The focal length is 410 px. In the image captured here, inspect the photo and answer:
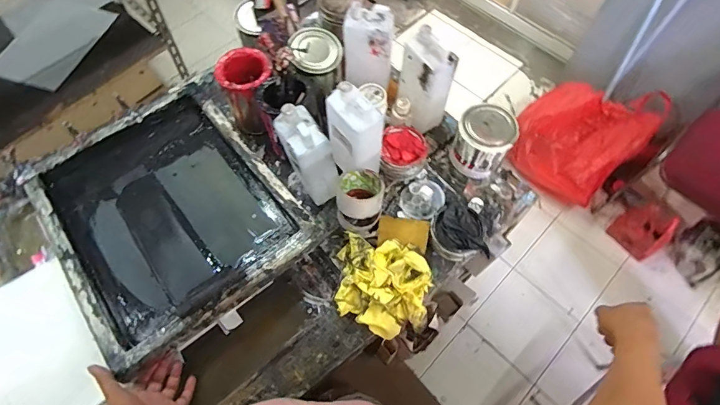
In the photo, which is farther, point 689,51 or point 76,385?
point 689,51

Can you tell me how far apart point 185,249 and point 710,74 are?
1.903 m

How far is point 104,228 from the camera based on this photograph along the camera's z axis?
0.834 metres

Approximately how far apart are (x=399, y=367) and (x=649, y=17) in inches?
63.61

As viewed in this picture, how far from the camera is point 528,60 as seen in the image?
6.865 feet

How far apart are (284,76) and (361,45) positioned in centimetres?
17.5

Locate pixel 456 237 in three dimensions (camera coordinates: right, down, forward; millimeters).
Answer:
(183, 65, 774)

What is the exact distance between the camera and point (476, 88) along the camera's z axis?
2.089 meters

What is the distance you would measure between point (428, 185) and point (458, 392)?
939 millimetres

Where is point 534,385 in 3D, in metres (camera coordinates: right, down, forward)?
(0.614, 0.645, 1.445)

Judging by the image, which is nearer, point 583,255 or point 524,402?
point 524,402

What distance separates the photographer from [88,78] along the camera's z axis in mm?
1507

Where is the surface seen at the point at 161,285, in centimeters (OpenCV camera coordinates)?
(-37.3, 15.6, 76.9)

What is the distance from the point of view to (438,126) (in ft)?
2.993

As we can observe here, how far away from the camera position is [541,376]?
4.788 ft

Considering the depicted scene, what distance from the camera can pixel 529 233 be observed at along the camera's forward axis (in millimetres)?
1683

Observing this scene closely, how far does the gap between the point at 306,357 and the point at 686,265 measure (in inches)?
64.97

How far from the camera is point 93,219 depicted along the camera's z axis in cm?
84.2

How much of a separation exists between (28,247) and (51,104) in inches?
32.88

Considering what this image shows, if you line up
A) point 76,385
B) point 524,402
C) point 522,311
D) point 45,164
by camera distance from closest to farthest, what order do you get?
point 76,385, point 45,164, point 524,402, point 522,311

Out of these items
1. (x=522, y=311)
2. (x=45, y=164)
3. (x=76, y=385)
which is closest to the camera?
(x=76, y=385)

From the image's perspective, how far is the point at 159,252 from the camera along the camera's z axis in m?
0.807

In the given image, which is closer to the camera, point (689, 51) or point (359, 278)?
point (359, 278)
